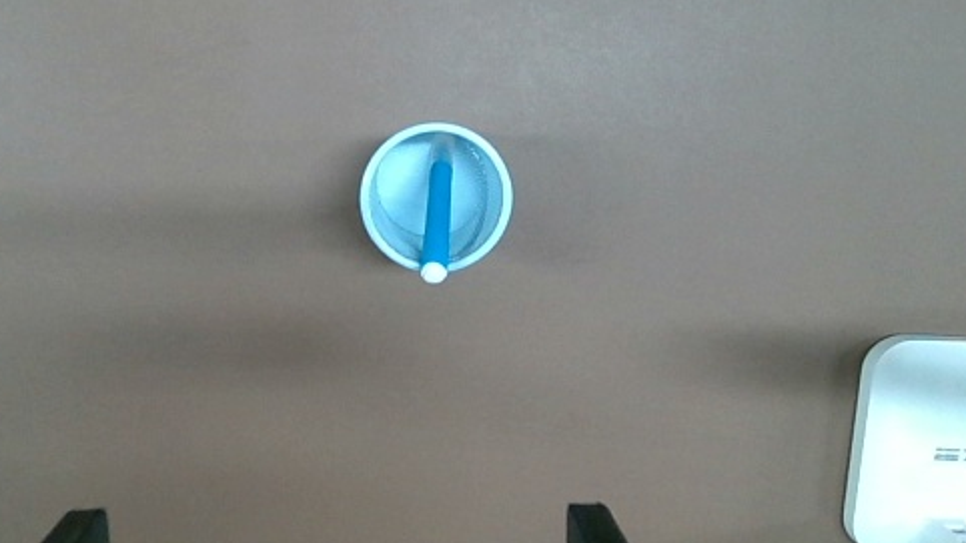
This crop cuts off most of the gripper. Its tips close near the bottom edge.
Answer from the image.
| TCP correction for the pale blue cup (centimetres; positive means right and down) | [4.0, -5.0] |
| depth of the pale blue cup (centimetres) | 48.3 |
